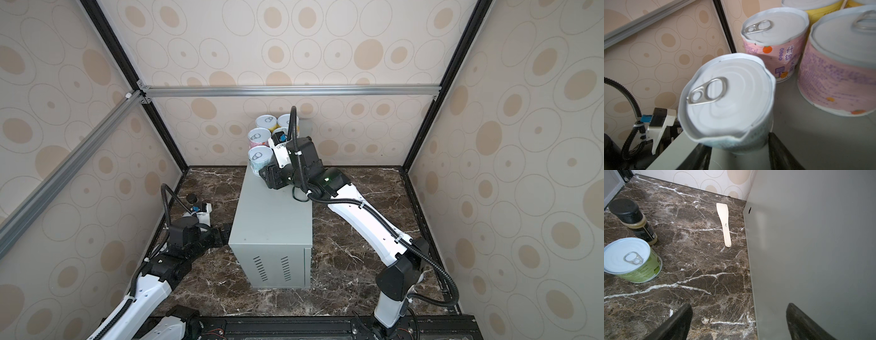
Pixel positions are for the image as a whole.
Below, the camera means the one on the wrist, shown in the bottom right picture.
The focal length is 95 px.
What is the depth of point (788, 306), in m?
0.09
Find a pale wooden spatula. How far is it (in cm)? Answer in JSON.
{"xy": [723, 224], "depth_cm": 37.5}
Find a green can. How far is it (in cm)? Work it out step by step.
Location: (641, 270)
Opposite edges: (633, 237), (633, 282)
Span in the image = 282 - 237 = 45 px
Real span ≈ 9.1 cm
Depth = focal length · real span / span in the image = 95 · 9.1 / 45 = 19.2 cm
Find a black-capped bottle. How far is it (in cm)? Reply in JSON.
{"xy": [633, 218], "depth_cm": 19.2}
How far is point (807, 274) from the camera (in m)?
0.13
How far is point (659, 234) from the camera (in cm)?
28.6
